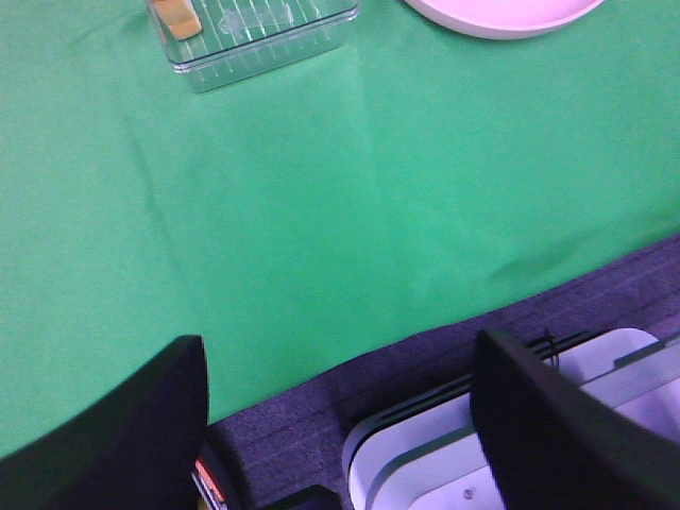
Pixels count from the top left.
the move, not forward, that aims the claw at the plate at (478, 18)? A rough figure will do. right by 11 cm / up by 8 cm
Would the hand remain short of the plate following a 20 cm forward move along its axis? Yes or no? yes
